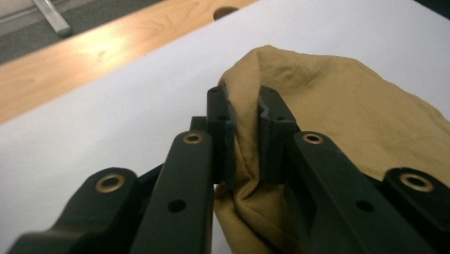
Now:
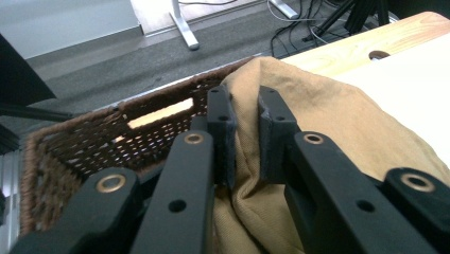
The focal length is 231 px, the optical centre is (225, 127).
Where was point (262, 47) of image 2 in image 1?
hidden
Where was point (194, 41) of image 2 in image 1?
[64, 25]
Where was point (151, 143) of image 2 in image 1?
out of view
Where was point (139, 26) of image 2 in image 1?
out of view
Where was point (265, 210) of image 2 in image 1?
moved
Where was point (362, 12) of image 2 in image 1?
out of view
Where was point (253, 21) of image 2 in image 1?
out of view
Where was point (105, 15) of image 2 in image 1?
out of view
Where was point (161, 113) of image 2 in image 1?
out of view
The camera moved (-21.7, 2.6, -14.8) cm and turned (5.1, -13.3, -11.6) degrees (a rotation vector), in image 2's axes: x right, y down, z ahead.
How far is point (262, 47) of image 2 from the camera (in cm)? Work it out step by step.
In image 1: hidden, so can't triangulate
Depth by eye ≈ 151.1 cm
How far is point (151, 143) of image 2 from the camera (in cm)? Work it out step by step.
In image 1: out of view, so can't triangulate
Depth by eye ≈ 31.5 cm
